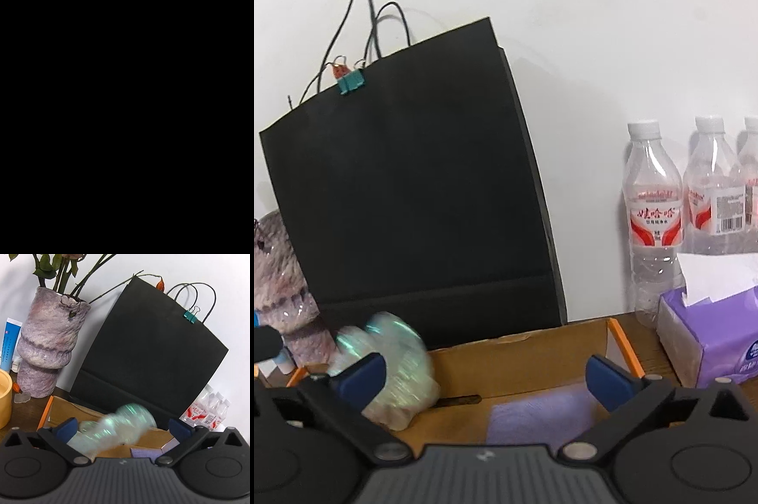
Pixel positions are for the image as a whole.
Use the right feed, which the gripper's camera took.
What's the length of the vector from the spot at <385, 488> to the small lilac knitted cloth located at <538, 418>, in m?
0.226 m
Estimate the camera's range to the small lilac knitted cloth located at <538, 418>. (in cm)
23.7 cm
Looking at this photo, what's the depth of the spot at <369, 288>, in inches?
11.0 in
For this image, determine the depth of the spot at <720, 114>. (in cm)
27.9 cm
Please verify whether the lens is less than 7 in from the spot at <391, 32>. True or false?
false
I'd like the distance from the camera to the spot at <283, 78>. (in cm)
31.3 cm
